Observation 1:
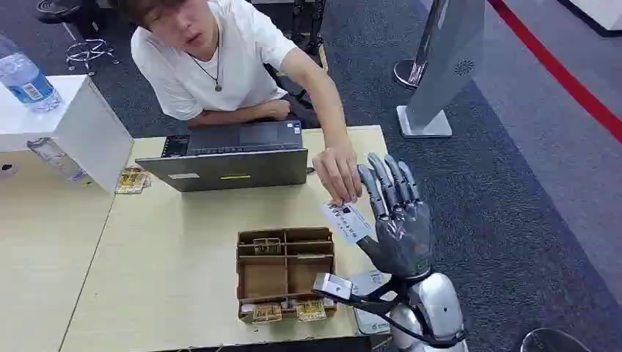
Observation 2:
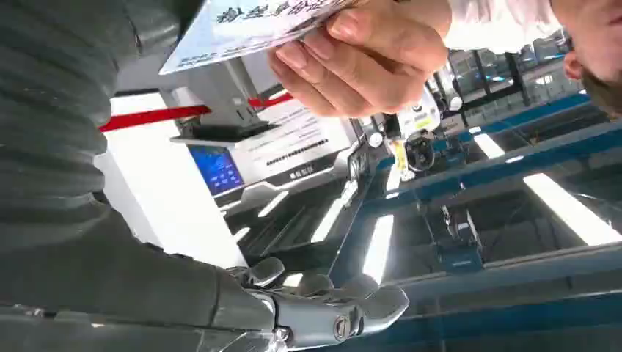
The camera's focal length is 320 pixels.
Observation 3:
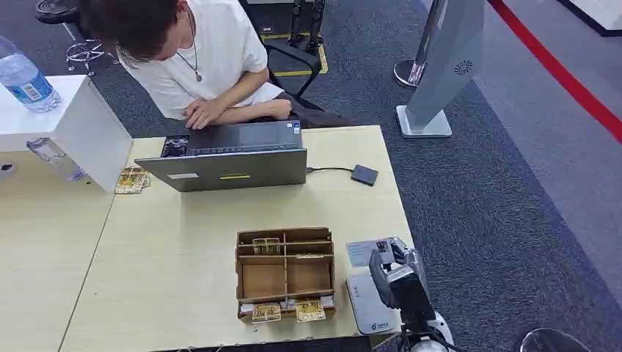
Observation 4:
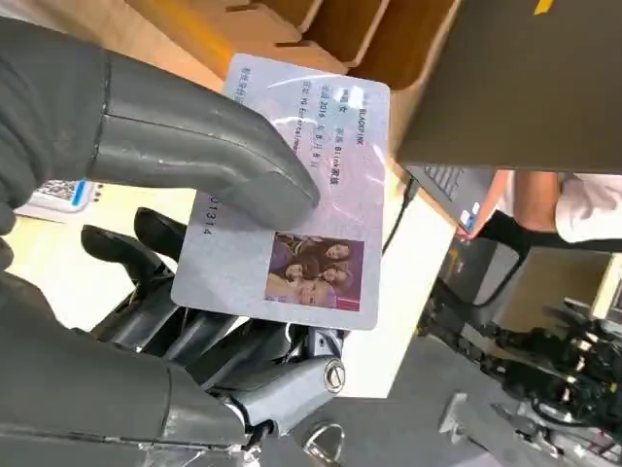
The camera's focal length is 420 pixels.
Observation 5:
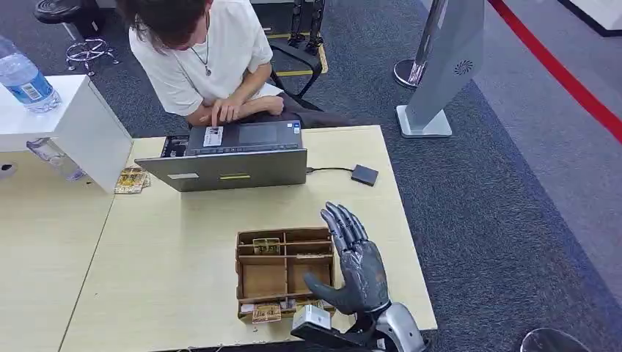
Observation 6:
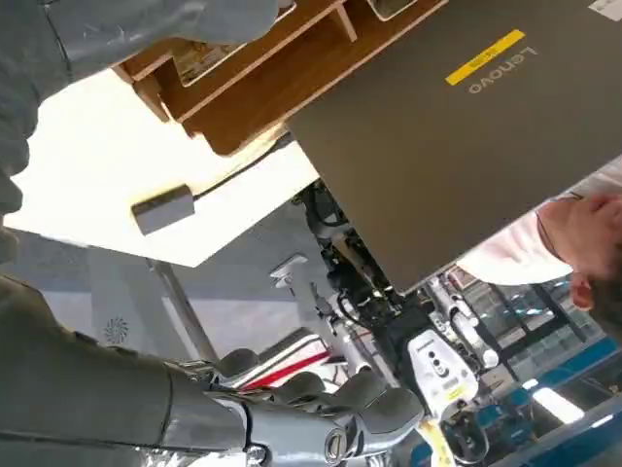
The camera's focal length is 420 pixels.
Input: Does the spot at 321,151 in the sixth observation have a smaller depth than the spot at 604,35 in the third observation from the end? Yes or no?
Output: No.
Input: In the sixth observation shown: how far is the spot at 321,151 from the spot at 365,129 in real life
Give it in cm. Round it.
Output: 5
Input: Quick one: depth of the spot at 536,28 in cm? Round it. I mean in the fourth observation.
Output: 37
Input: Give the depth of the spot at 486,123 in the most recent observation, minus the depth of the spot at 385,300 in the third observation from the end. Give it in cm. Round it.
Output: -16
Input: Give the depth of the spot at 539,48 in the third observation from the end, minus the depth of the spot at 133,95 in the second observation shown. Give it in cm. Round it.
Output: -206
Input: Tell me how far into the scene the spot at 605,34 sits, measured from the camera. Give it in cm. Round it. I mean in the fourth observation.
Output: 32
